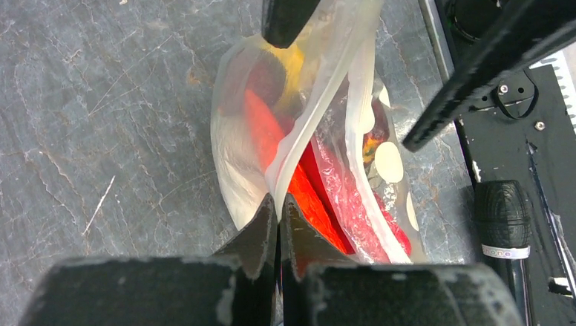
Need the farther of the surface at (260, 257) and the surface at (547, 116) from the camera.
surface at (547, 116)
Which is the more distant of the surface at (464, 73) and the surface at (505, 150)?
surface at (505, 150)
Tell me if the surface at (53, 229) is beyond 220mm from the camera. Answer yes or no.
yes
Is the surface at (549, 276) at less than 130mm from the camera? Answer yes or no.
no
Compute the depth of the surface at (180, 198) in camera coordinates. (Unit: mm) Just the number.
335
